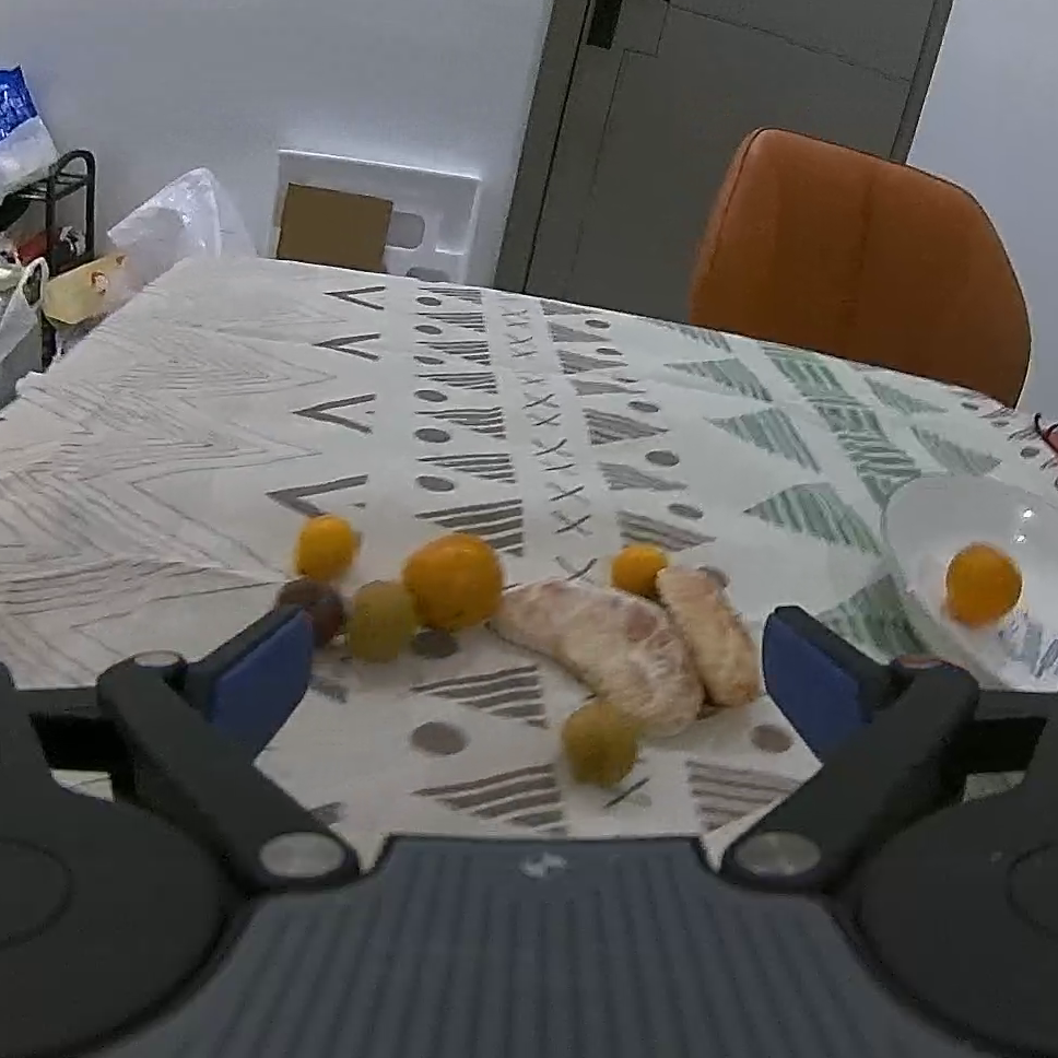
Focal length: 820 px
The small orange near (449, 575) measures 3 cm across.
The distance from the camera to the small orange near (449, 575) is 29 cm.
